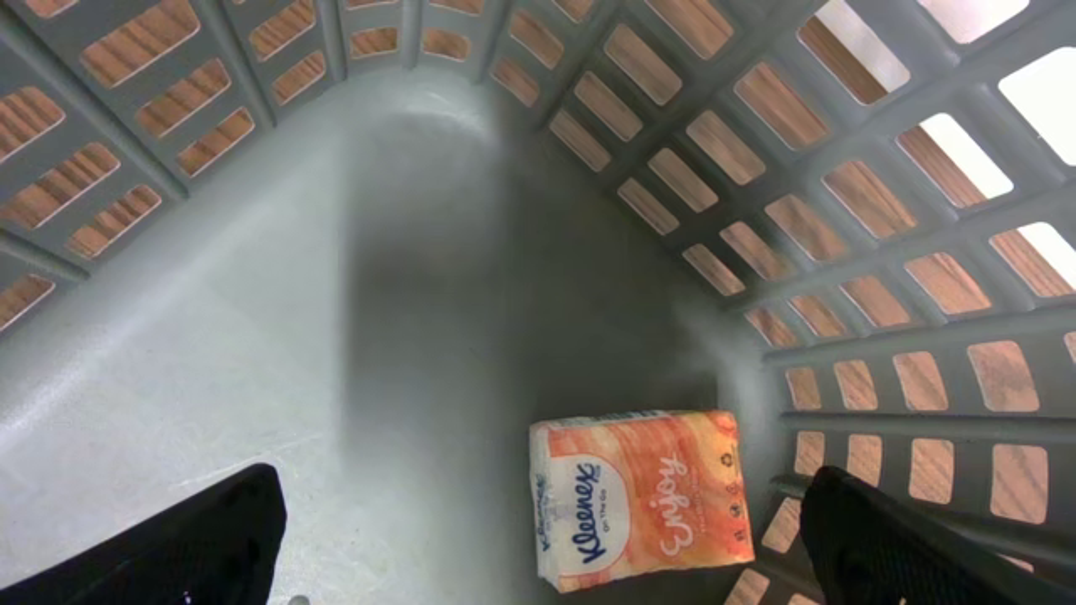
1. I'm curious how wide the orange Kleenex pack is.
5 centimeters
2. How long is the orange Kleenex pack, as best you can tell?
7 centimeters
